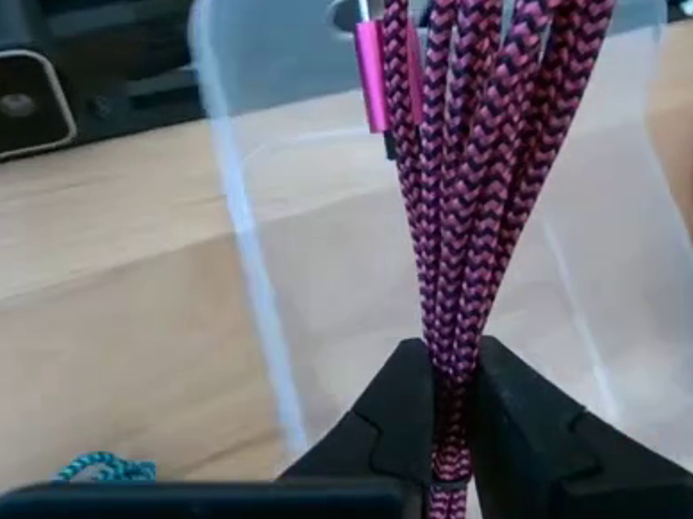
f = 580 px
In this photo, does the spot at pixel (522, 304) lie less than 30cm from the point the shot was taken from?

yep

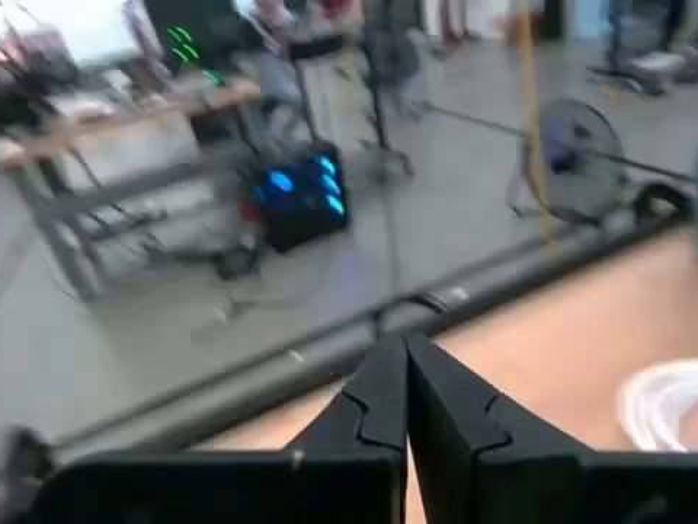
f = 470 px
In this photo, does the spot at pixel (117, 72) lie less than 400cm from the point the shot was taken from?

yep

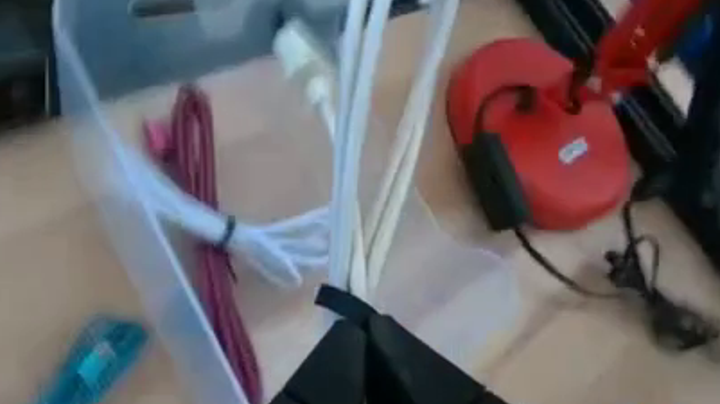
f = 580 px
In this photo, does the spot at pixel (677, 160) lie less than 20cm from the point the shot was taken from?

nope

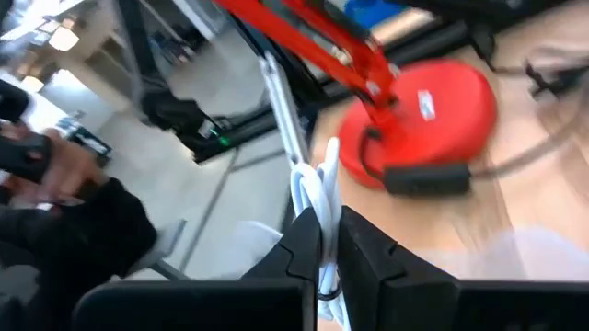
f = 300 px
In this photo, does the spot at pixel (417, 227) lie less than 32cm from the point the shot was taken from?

yep

